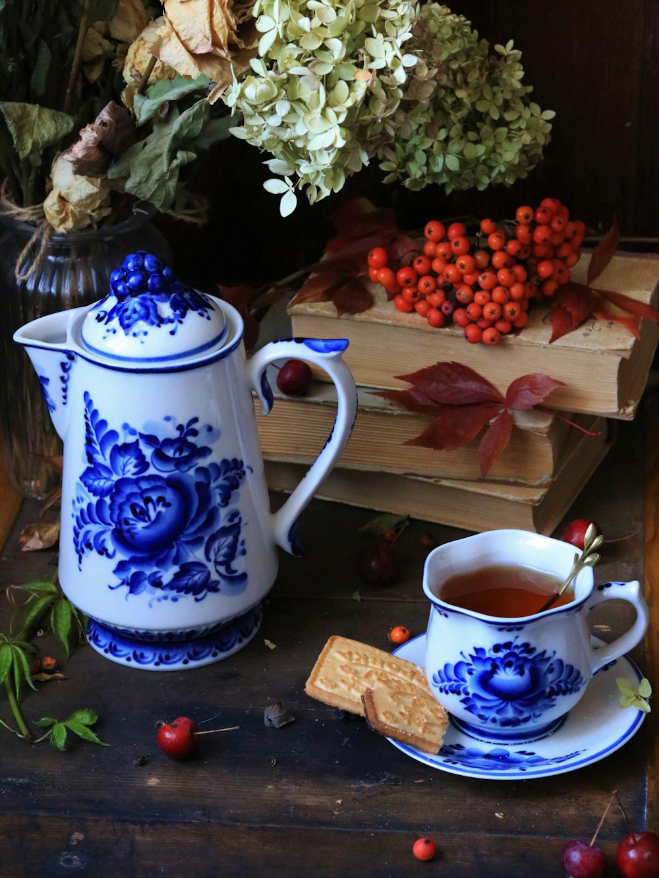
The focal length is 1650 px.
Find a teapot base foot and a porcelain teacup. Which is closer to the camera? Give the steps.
Teapot base foot: at (174, 649), depth ≈ 90.7 cm
Porcelain teacup: at (516, 648), depth ≈ 80.6 cm
Compare the depths: 80.6 < 90.7
Answer: porcelain teacup
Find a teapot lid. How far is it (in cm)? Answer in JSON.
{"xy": [152, 315], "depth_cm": 83.8}
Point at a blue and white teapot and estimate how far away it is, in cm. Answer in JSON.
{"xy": [169, 466], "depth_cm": 84.9}
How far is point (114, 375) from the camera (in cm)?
83.6
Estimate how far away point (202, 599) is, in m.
0.88
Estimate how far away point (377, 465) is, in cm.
101.1
